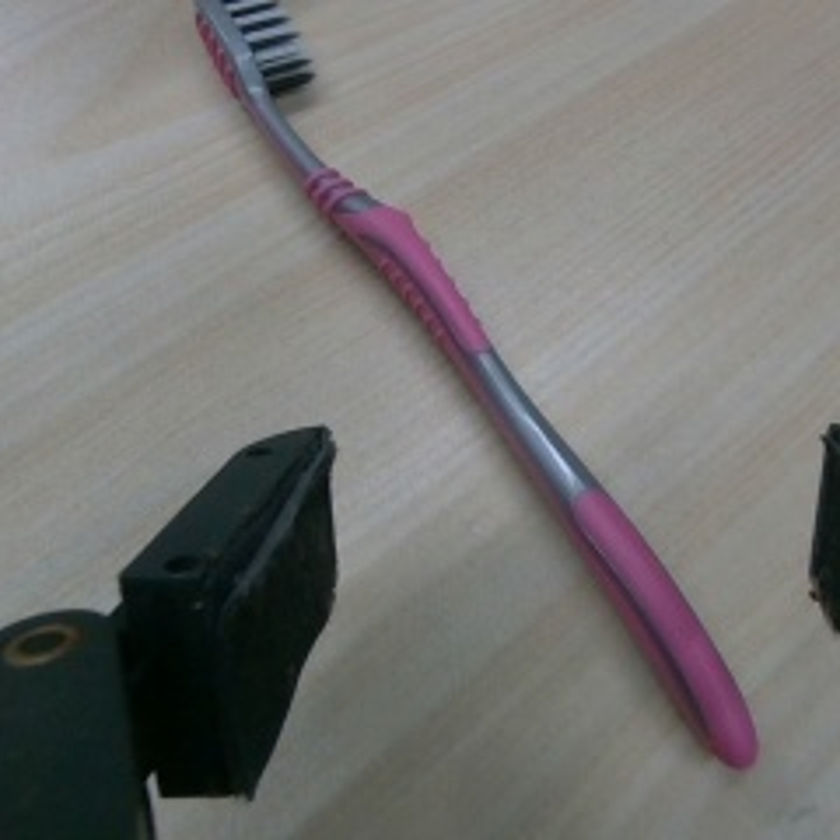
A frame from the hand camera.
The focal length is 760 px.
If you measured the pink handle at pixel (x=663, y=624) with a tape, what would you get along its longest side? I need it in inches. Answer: 2.0in
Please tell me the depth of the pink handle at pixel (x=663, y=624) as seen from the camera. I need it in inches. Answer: 4.8in
